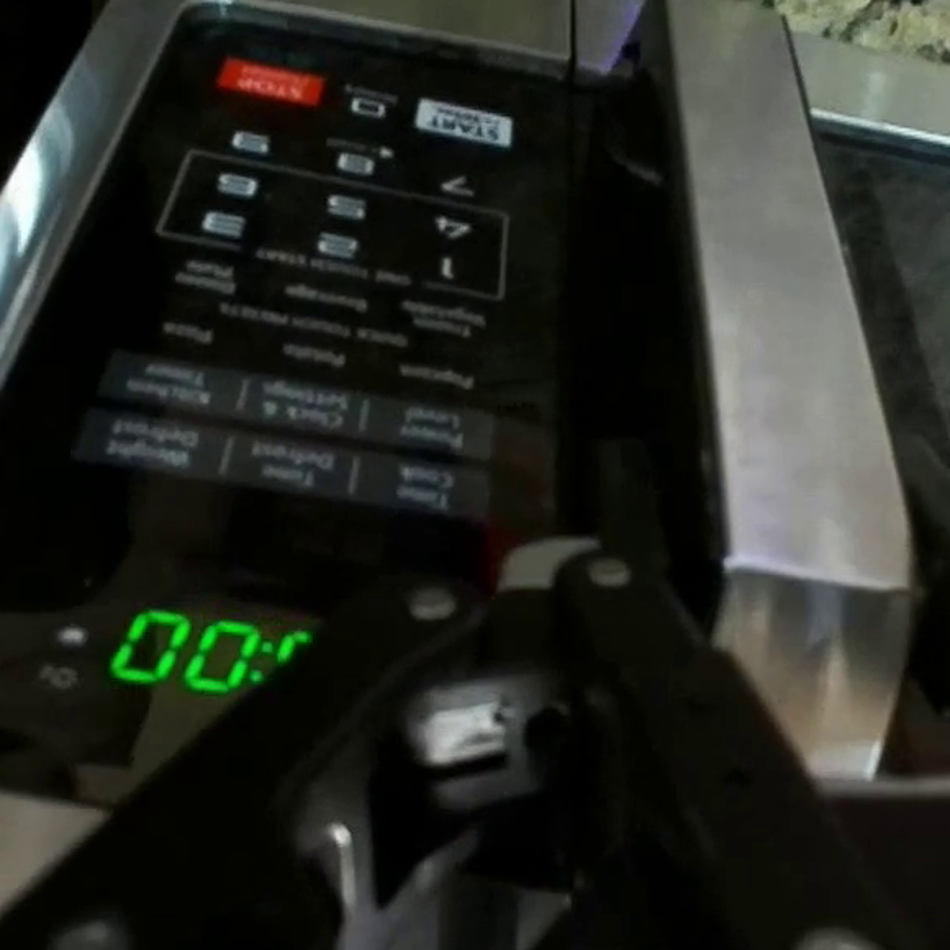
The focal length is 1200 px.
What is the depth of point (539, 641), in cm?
12.4
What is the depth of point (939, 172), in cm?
30.1
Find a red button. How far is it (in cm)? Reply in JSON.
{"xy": [248, 77], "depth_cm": 25.8}
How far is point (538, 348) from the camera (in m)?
0.22
